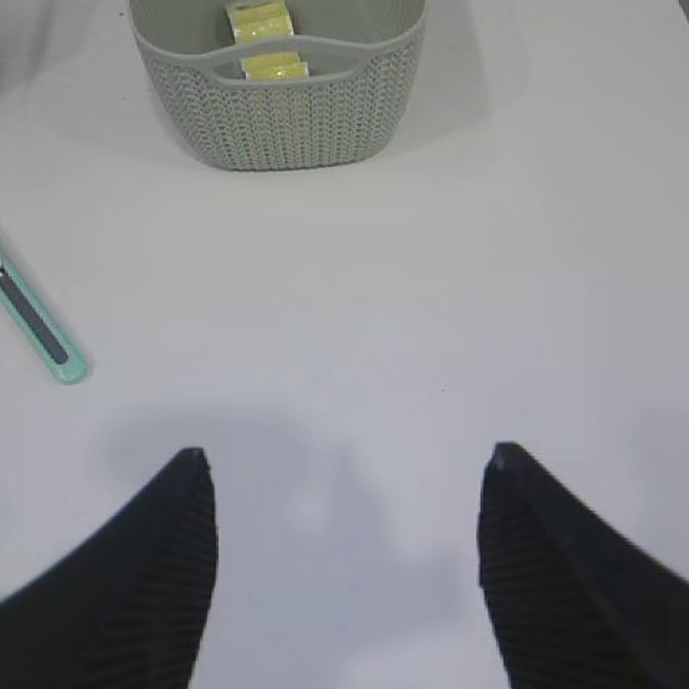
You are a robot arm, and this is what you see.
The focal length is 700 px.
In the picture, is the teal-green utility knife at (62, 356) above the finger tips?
Yes.
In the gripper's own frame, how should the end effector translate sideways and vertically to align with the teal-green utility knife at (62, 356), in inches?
Left: 5.2in, down: 3.4in.
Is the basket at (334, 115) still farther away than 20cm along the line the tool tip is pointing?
Yes.
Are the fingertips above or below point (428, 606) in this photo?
Above.
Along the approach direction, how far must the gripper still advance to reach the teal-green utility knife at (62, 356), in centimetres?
About 21.1cm.
